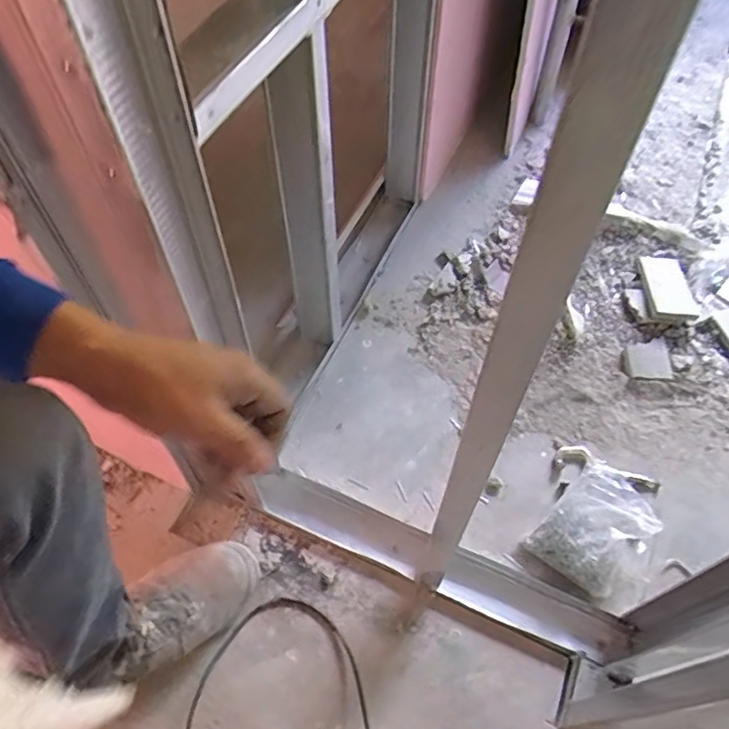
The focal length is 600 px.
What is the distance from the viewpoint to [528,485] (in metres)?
0.956

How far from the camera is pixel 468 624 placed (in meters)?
0.853

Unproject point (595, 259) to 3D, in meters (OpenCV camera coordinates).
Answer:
(0.464, -0.212, 1.201)

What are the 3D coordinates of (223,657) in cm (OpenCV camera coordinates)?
(-19.2, 39.9, 82.2)

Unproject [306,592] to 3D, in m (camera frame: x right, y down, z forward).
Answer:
(-0.084, 0.330, 0.870)

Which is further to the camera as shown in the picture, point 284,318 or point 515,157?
point 515,157

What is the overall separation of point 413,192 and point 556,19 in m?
0.740

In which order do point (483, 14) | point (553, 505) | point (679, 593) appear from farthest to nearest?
point (483, 14) > point (553, 505) > point (679, 593)

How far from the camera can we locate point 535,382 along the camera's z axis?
104.5 centimetres

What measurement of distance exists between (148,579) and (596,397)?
2.526ft

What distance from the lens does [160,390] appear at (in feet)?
1.164

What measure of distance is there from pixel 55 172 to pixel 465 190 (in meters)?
1.027

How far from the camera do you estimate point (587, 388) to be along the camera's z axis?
1047 mm

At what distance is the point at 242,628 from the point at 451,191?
0.960 meters

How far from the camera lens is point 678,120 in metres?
1.436

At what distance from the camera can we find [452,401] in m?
1.037

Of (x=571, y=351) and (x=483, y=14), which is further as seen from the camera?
(x=483, y=14)

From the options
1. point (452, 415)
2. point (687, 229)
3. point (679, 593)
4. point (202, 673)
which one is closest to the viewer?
point (679, 593)

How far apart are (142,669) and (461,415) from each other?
23.58 inches

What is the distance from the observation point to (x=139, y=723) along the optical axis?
0.785 meters

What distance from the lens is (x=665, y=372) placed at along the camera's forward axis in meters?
1.057

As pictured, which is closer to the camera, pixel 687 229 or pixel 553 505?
pixel 553 505

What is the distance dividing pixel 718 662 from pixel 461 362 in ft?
1.945
